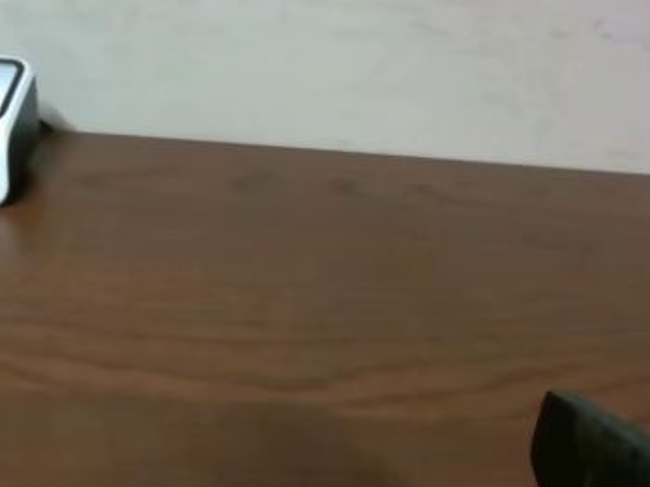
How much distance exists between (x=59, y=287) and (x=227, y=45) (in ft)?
0.946

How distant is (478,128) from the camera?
0.616m

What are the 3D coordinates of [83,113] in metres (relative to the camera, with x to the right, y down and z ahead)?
(-0.237, -0.129, 0.567)

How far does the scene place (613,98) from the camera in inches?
24.16

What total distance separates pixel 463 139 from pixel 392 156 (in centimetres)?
6.9

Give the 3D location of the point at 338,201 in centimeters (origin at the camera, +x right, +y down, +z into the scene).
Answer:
(0.9, -3.6, 52.1)

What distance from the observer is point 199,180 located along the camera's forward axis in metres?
0.521

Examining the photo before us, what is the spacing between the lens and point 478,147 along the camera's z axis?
2.054 ft

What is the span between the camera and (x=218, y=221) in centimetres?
46.7

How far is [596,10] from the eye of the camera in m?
0.569

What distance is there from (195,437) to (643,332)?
0.297m

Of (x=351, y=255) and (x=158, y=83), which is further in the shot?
(x=158, y=83)

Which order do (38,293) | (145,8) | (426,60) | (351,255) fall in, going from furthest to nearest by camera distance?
(426,60)
(145,8)
(351,255)
(38,293)

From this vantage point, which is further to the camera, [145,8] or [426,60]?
[426,60]

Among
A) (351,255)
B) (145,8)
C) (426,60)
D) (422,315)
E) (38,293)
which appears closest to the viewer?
(38,293)

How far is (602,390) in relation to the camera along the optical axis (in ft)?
1.218

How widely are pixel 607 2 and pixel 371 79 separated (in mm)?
206

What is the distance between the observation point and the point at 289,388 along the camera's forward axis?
32.9 centimetres

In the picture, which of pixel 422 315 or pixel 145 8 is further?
pixel 145 8

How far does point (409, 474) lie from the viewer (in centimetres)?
29.6

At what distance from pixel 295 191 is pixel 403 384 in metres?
0.228

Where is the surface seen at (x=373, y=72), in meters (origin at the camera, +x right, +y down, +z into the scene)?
(0.043, -0.159, 0.576)

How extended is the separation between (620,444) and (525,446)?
258mm
